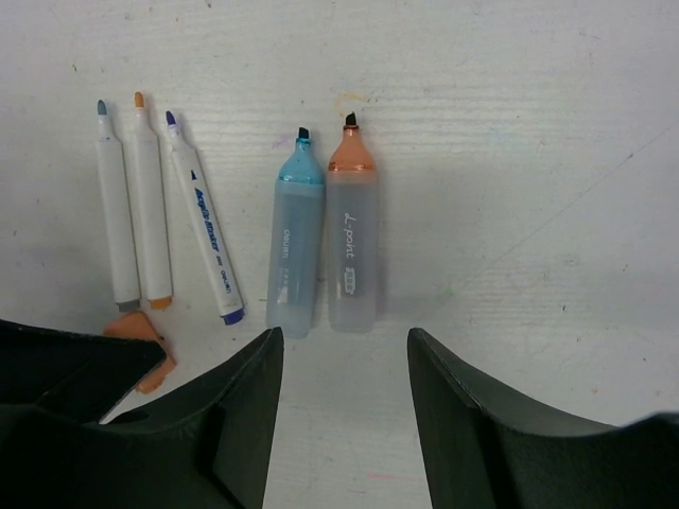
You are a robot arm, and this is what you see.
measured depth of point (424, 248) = 20.2 cm
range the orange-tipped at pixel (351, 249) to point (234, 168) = 7.3 cm
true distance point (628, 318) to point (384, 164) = 13.5 cm
